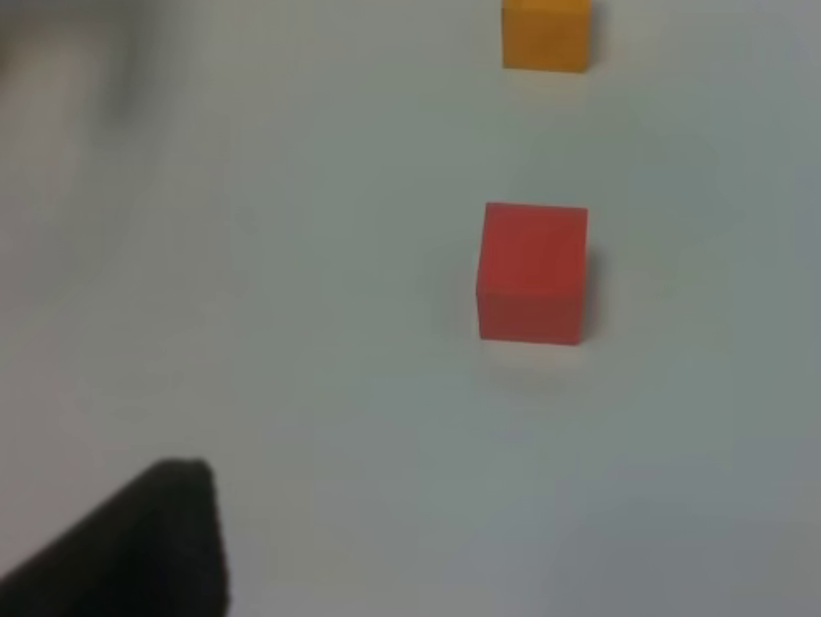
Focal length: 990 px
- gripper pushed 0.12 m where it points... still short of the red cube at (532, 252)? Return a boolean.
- true
